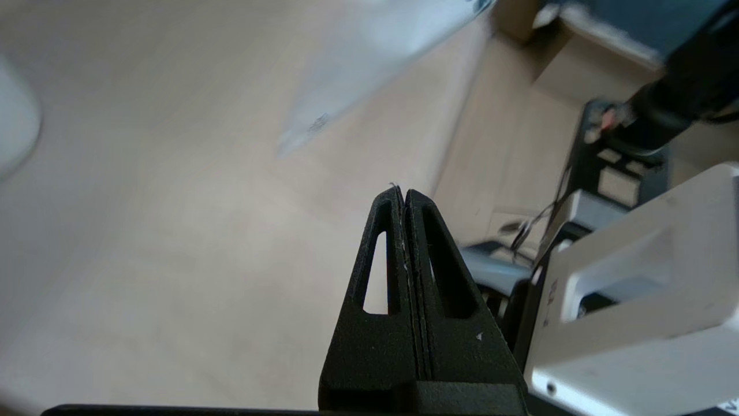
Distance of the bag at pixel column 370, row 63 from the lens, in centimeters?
Roughly 34.6 centimeters.
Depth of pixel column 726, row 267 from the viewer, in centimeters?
Roughly 24.8 centimeters.
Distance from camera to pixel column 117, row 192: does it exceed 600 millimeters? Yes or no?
No.
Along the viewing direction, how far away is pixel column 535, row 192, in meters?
Roughly 1.279 meters.
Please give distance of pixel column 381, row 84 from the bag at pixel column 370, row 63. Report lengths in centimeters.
Roughly 2.6 centimeters.
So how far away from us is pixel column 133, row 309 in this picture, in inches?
Roughly 8.4 inches.
